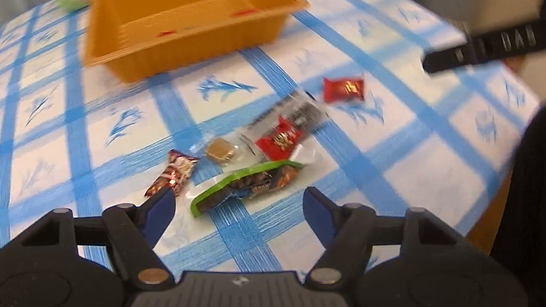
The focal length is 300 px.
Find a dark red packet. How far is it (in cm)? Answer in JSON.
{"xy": [173, 176], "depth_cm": 24.3}
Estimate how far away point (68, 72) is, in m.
0.39
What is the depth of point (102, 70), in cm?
38.0
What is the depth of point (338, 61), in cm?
35.0
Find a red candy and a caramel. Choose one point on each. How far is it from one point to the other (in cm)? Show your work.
Red candy: pixel (342, 90), depth ≈ 29.7 cm
Caramel: pixel (220, 148), depth ≈ 26.4 cm
Gap across the image ≈ 13.9 cm
Depth gap = 29.7 − 26.4 = 3.3 cm
Total distance = √(gap across the image² + depth gap²) = √(13.9² + 3.3²) = 14.3 cm
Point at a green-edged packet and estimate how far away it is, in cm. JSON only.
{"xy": [243, 186], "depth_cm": 22.3}
